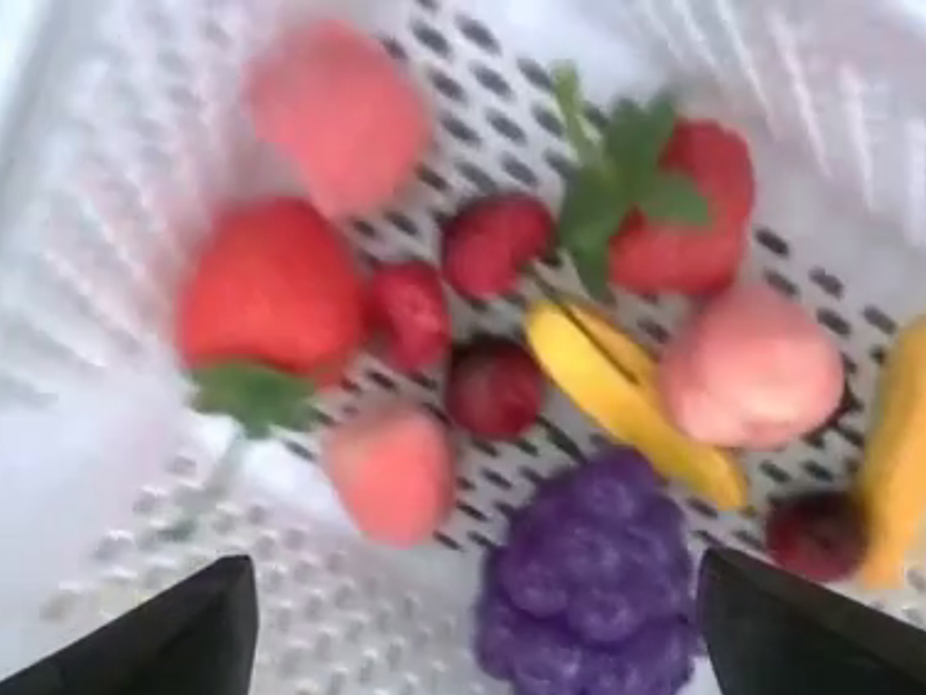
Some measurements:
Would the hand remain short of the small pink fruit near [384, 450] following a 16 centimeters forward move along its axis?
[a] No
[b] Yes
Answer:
[a] No
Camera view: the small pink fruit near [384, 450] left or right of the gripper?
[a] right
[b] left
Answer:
[b] left
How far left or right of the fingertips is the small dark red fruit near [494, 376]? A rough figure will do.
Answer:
1 centimeter to the right
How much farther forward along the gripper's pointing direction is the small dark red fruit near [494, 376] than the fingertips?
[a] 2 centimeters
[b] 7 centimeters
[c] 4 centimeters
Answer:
[b] 7 centimeters
